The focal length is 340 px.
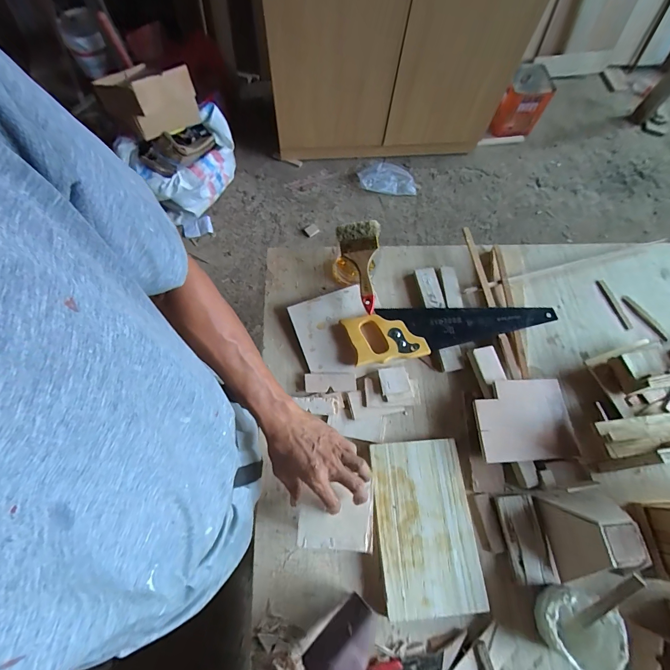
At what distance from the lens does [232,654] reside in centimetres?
107.2

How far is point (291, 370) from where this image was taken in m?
0.63

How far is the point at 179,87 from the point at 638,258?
1.65 meters

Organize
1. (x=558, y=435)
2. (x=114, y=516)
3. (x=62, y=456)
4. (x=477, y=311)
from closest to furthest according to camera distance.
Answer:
(x=62, y=456), (x=114, y=516), (x=558, y=435), (x=477, y=311)

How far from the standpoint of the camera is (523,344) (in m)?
0.65

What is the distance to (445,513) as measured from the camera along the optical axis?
0.52 meters

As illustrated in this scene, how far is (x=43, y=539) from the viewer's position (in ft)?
0.57

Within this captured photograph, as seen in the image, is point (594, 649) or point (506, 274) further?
point (506, 274)

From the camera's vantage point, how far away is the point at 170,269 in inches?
13.38

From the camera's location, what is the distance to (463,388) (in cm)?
62.1

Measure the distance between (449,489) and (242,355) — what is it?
1.277 feet

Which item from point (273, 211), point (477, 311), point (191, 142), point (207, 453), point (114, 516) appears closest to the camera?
point (114, 516)

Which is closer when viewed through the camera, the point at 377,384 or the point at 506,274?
the point at 377,384

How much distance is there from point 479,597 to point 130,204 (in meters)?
0.64

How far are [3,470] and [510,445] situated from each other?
60.8cm

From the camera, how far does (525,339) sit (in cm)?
65.0

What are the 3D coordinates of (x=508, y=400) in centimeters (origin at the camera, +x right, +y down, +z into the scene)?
(29.6, 11.3, 58.2)

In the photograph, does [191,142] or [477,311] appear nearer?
[477,311]

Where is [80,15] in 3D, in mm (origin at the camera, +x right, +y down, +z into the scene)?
(-1349, -1692, 1801)

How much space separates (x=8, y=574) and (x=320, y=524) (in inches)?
14.29

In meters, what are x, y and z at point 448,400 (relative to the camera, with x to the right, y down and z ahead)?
(0.205, 0.119, 0.616)

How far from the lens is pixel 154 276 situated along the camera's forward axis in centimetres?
33.3

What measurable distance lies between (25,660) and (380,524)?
1.428 feet
